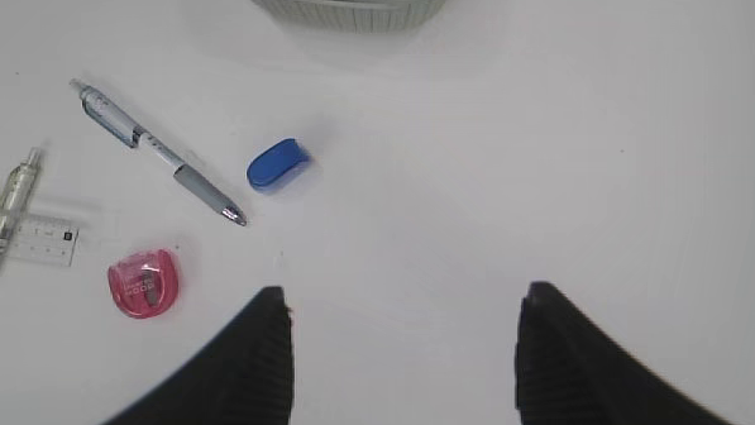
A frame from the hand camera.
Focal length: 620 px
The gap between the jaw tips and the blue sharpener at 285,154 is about 11.0 in.
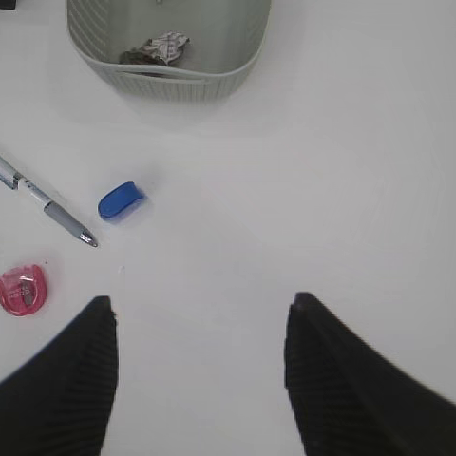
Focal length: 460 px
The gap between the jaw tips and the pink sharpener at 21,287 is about 12.4 in.
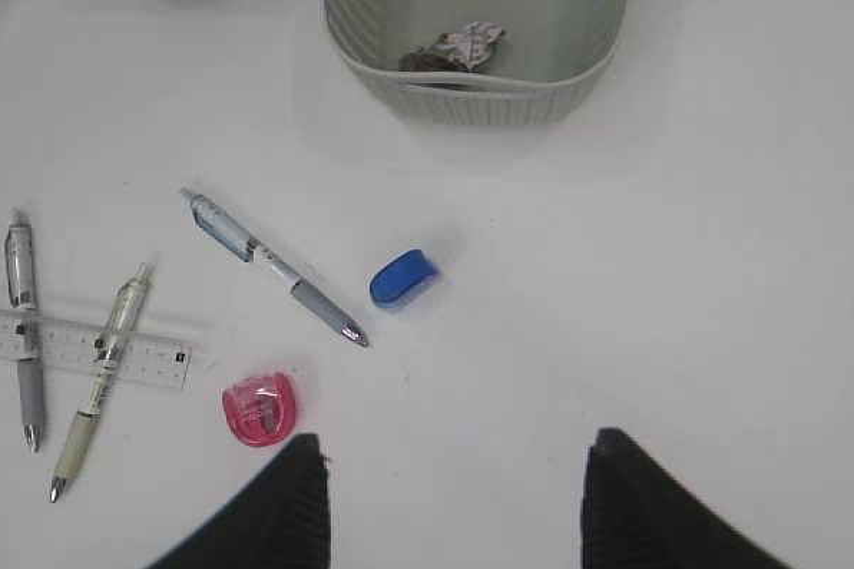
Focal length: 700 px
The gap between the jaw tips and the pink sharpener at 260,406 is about 12.1 in.
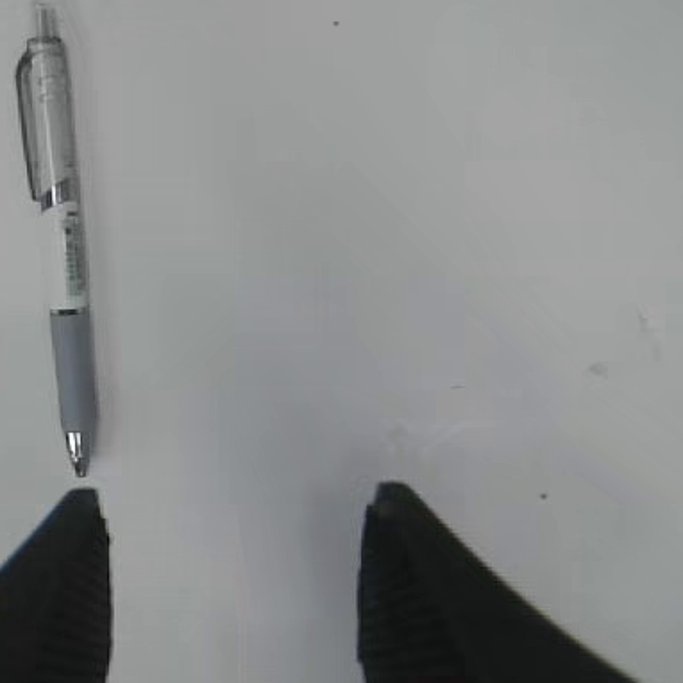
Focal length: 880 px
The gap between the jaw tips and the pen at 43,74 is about 7.4 in.
